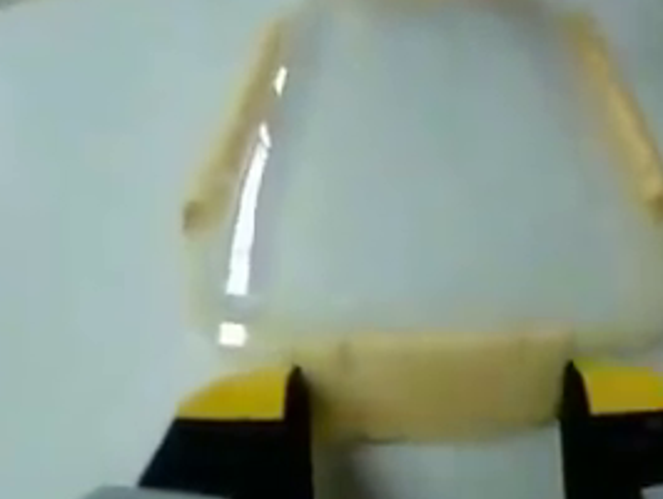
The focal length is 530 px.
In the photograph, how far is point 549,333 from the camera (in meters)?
0.117

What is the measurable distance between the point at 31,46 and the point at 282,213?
0.251 m

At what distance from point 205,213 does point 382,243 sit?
6.2cm

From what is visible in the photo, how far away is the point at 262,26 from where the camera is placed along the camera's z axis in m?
0.259

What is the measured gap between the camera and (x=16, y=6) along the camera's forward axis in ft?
1.157

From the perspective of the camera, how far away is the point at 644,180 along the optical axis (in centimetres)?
15.6

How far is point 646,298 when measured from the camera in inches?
5.17

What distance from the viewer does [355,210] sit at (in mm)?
169

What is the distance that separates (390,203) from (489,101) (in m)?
0.065

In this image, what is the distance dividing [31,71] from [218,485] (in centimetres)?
28.8

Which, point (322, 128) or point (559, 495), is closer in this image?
point (559, 495)

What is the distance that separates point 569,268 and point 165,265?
12.5cm

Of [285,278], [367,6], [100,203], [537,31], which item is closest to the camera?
[285,278]

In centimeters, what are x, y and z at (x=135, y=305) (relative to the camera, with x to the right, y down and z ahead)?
(-6.2, 2.0, 15.9)

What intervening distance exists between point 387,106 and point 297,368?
4.76 inches

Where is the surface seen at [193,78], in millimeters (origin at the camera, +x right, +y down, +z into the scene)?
(-68, -77, 235)

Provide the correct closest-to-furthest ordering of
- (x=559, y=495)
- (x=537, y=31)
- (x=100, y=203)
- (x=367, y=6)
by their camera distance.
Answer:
(x=559, y=495) < (x=100, y=203) < (x=537, y=31) < (x=367, y=6)

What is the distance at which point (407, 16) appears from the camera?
243 millimetres

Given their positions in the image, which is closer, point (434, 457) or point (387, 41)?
point (434, 457)

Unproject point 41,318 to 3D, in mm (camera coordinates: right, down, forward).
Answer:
(-100, 29, 160)

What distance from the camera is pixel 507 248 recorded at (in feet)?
0.495

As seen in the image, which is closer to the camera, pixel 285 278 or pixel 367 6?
pixel 285 278

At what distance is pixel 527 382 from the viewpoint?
0.113 m
